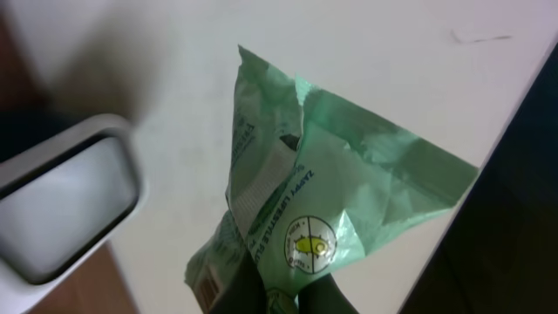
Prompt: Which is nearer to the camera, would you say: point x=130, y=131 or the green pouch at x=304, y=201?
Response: green pouch at x=304, y=201

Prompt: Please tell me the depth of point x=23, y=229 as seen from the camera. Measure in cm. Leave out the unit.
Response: 14.5

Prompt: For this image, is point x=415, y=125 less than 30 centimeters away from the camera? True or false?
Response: true

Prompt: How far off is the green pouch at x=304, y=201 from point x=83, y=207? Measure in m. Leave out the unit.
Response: 0.163

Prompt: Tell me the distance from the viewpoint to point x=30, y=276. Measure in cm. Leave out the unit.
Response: 15.4

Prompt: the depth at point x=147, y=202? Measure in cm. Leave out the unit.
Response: 29.3

